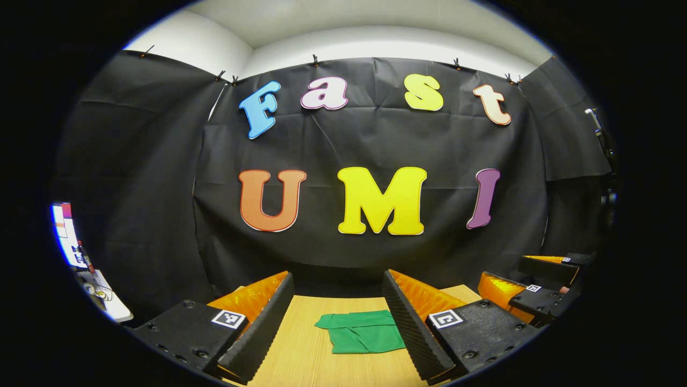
the black cloth wall located at 375,150 observed depth: 57.2cm
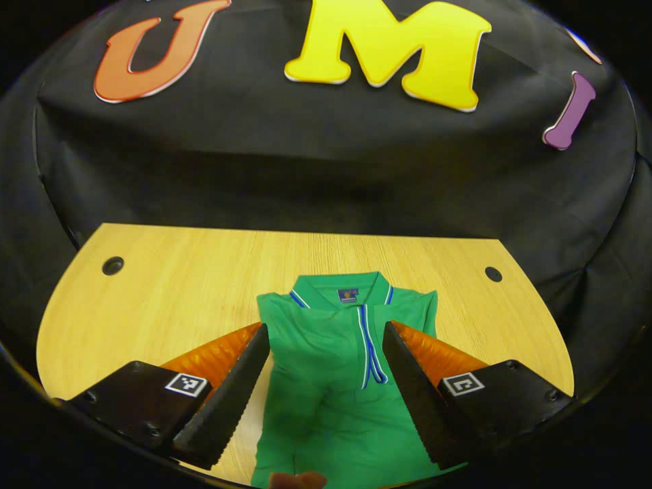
the wooden table located at 184,284 observed depth: 28.1cm
